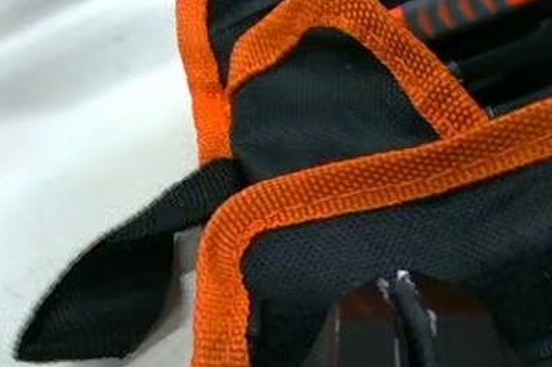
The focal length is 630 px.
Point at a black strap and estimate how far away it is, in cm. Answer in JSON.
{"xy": [99, 311], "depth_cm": 12.2}
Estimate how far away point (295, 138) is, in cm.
13.6
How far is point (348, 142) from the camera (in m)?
0.13
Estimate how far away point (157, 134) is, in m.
0.16
